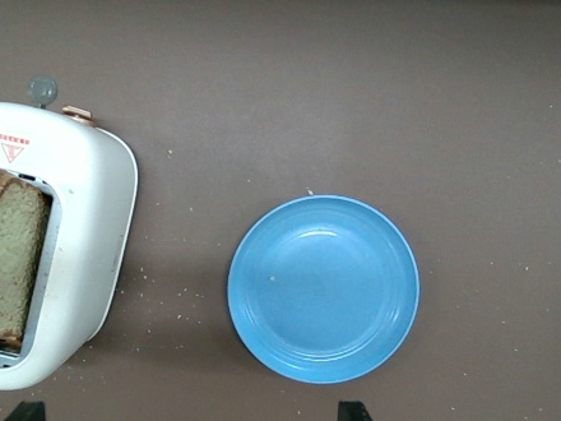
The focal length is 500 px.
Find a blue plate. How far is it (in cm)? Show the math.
Position in the image: (324, 276)
Opposite edges: (256, 356), (391, 222)
Span in the image = sqrt((391 - 256)^2 + (356 - 222)^2) = 190 px
Actual span ≈ 19.8 cm
Depth = focal length * actual span / span in the image = 500 * 19.8 / 190 = 52.1 cm
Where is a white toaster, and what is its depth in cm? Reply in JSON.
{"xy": [65, 156], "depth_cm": 36.7}
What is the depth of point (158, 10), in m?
0.517
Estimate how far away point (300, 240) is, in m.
0.526
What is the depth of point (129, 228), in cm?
53.1
